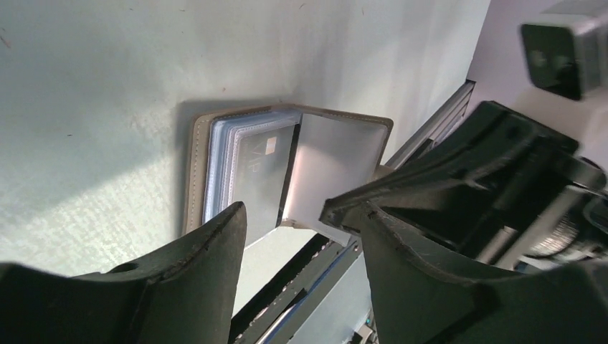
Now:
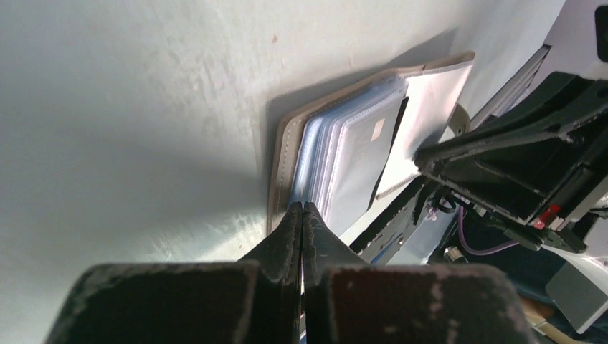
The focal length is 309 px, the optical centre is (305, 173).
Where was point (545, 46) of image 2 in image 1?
[469, 81]
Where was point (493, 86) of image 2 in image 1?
[421, 115]
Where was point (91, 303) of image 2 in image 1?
on the gripper
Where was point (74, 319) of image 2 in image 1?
on the gripper
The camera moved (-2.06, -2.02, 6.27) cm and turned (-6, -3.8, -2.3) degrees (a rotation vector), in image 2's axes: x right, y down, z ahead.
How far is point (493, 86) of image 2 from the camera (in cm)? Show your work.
Match in image 1: (421, 115)
Lens distortion: small
Without the rotation = (421, 115) rotated by (6, 3.8, 2.3) degrees = (451, 84)
Disparity in x = 451 - 493 = -42 px
Pixels from centre = 451 - 305 = 146 px
Depth = (focal length * move right - pixels from centre * move ahead) / disparity = (309 * (-2.06) - 146 * 6.27) / (-42) = (-636.54 - 915.42) / (-42) = -1551.96 / (-42) = 37.0 cm
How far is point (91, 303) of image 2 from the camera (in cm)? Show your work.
Match in image 1: it moves with the camera, so can't triangulate
Estimated depth ~ 3.1 cm
